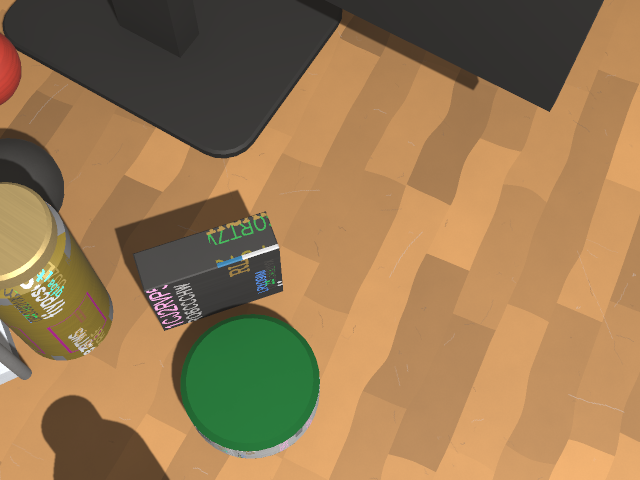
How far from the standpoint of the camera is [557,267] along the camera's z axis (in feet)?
1.971

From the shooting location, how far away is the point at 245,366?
53.6 centimetres

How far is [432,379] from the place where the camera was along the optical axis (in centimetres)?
57.0

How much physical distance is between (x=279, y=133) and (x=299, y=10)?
0.337 feet

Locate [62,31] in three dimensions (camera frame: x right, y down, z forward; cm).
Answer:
(-19.3, -15.6, 66.0)

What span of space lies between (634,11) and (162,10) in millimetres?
362

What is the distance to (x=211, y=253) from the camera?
51.9 centimetres

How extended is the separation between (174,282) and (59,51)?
0.242 m

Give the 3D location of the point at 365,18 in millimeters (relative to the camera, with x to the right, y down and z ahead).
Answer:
(27, -134, 532)

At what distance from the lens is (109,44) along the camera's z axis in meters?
0.656

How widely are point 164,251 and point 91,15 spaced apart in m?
0.244

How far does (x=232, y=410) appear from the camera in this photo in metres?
0.526

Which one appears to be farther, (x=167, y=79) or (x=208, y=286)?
(x=167, y=79)

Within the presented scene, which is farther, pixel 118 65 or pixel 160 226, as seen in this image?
pixel 118 65

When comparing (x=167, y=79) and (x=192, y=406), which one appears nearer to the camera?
(x=192, y=406)

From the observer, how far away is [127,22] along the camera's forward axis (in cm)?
65.1

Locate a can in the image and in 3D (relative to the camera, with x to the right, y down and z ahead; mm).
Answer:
[250, 385], at (-42, 88, 532)

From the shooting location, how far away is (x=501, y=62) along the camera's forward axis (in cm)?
49.7
